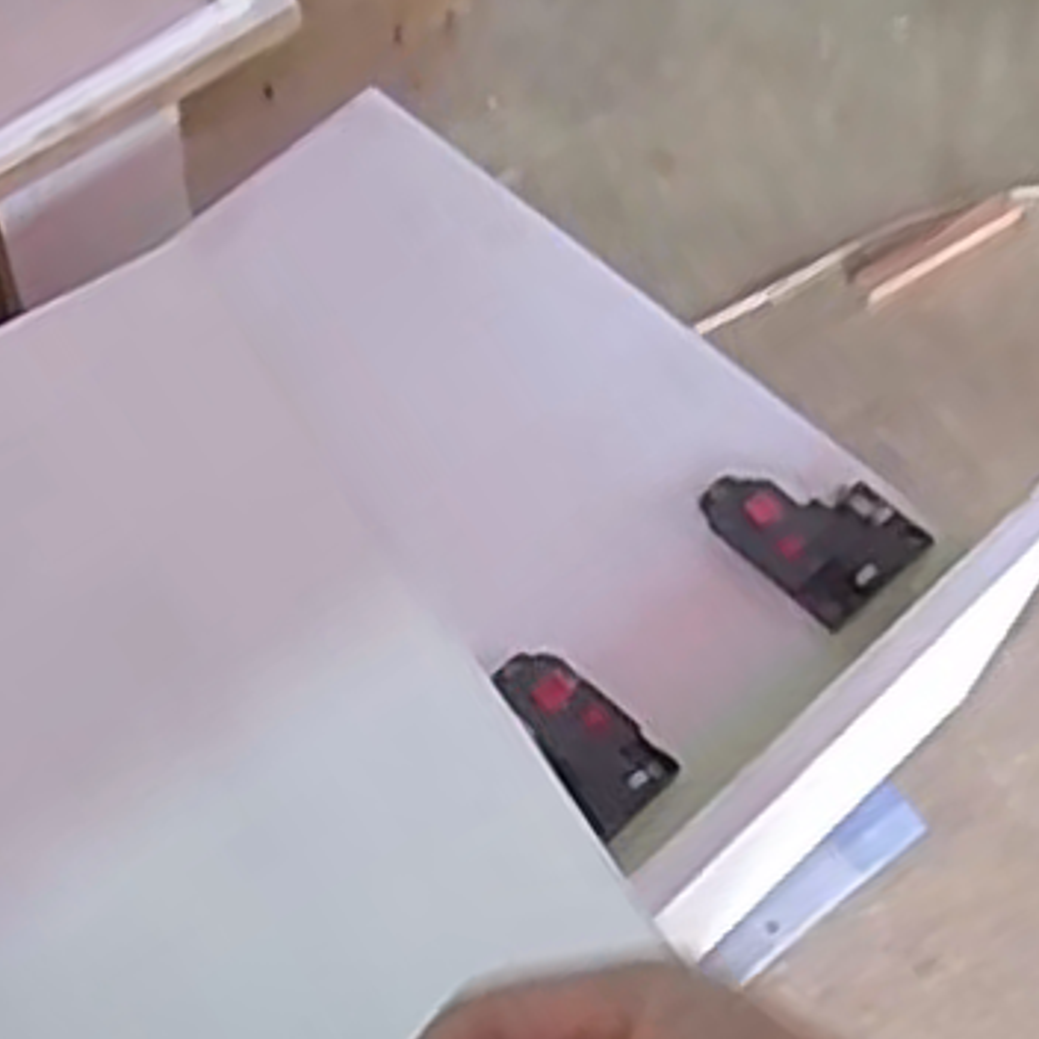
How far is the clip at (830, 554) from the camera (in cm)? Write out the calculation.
Opposite edges: (727, 475), (875, 599)
Physical size ≈ 8.9 cm
Size in pixels = √((875 - 727)² + (599 - 475)²) = 193 px
Focal length ≈ 1830 px
Depth = focal length × physical size / size in pixels = 1830 × 8.9 / 193 = 84.4 cm
